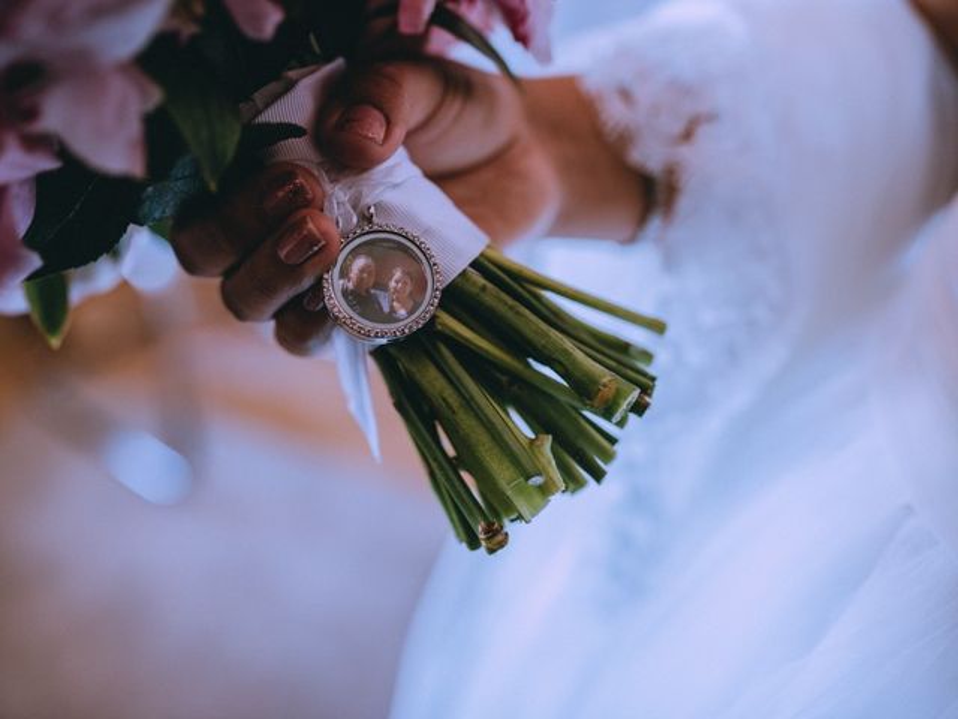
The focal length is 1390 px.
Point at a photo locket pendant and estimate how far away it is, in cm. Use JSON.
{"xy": [382, 282], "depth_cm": 35.4}
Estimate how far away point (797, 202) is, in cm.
48.0
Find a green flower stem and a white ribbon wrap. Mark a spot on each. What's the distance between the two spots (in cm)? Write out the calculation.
Green flower stem: at (434, 456), depth ≈ 36.1 cm
White ribbon wrap: at (349, 205), depth ≈ 36.0 cm
Gap in the image plane ≈ 6.8 cm
Depth gap = 36.1 - 36.0 = 0.1 cm
Total distance = √(gap in the image plane² + depth gap²) = √(6.8² + 0.1²) = 6.8 cm
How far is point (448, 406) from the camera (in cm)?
35.3
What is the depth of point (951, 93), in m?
0.51
